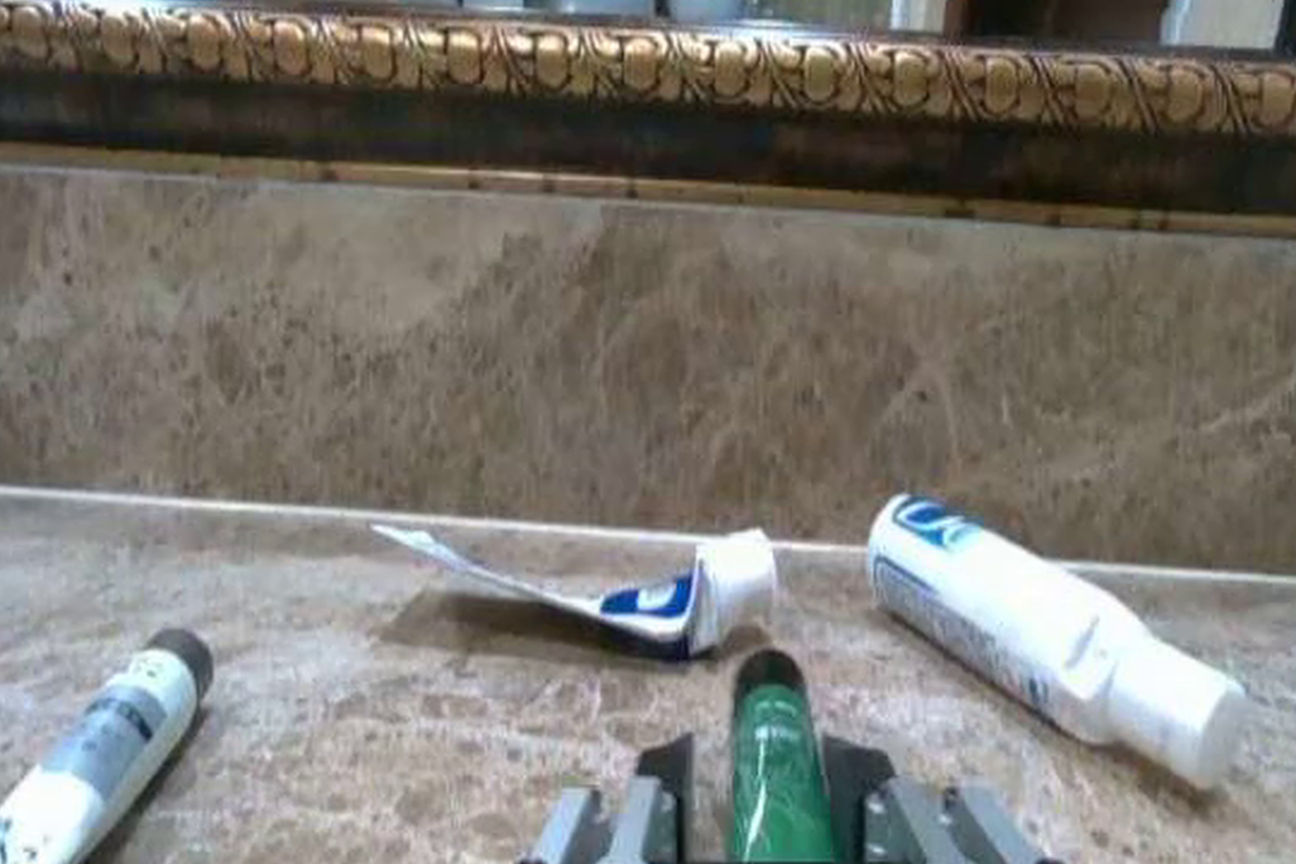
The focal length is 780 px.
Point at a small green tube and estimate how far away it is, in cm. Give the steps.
Pixel: (776, 776)
Edges: (733, 757), (822, 757)
Apparent size = 822 - 733 = 89 px
Physical size ≈ 2.4 cm
Distance = focal length × physical size / apparent size = 780 × 2.4 / 89 = 21.0 cm
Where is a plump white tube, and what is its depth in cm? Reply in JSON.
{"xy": [1045, 637], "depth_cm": 25.5}
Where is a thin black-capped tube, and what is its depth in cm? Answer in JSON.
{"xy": [82, 771], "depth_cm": 18.9}
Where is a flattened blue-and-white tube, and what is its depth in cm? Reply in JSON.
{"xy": [658, 606], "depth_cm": 29.8}
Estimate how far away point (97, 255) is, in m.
0.38
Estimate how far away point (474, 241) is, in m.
0.37
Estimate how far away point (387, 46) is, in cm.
34.2
